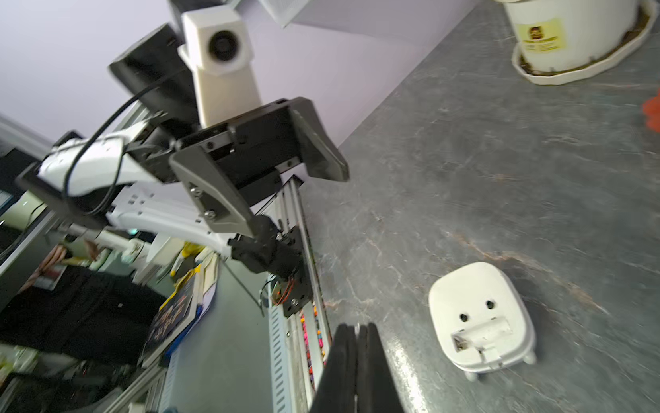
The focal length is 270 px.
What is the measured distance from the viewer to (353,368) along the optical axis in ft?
0.250

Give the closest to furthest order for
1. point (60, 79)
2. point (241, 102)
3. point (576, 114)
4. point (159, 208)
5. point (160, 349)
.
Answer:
point (241, 102), point (576, 114), point (159, 208), point (60, 79), point (160, 349)

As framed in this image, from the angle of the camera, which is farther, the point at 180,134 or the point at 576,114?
the point at 576,114

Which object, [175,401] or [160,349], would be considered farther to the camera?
[160,349]

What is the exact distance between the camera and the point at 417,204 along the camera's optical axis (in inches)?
17.33

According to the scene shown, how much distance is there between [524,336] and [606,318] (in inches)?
2.97

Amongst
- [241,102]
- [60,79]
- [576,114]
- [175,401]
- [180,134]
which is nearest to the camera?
[241,102]

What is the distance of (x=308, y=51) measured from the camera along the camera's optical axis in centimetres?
62.9

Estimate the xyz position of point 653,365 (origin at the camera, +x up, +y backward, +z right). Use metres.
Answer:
(-0.117, -0.198, 0.256)

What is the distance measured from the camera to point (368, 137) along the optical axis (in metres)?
0.646

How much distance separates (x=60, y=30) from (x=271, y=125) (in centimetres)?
60.1

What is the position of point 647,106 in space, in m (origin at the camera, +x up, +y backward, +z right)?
(0.101, -0.256, 0.347)

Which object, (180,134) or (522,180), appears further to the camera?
(522,180)

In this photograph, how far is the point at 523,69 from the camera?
404 mm

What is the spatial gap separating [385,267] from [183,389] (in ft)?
1.846

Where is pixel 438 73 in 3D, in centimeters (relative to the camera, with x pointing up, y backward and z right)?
(28.3, -57.7, 24.9)

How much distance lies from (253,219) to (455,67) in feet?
1.825

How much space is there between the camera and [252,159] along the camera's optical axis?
0.225m

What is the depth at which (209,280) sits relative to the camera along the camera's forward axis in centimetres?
82.3

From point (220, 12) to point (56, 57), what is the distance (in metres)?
0.611

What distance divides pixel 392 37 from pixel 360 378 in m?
0.745

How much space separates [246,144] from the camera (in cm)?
21.5

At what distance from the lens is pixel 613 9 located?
28.7 cm
